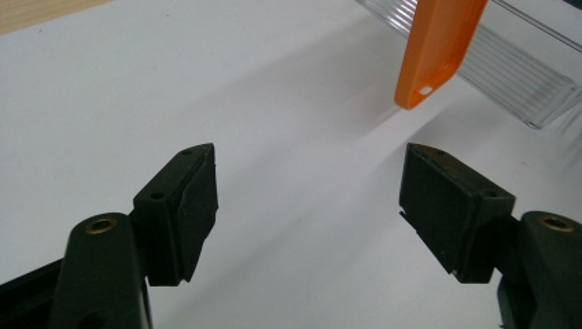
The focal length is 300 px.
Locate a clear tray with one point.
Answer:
(494, 62)

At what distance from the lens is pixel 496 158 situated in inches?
10.05

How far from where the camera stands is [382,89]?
0.926 feet

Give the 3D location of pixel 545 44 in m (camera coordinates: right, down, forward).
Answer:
(0.290, -0.137, 0.337)

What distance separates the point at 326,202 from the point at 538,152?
0.662 feet

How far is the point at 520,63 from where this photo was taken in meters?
0.316

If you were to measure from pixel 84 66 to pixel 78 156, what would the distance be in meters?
0.096

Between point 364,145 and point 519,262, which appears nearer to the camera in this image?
point 519,262

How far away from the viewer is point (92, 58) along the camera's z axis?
0.881 ft

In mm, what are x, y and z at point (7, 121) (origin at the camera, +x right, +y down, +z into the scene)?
(-219, -34, 229)

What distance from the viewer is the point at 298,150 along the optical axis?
241 mm

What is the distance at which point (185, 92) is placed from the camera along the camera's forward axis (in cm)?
25.9

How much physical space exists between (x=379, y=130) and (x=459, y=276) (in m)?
0.190

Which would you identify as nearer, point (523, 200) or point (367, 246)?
point (367, 246)

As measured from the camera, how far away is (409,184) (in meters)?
0.100

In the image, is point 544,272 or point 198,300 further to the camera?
point 198,300

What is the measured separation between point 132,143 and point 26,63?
0.434 feet

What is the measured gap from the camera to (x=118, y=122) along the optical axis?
0.238 metres
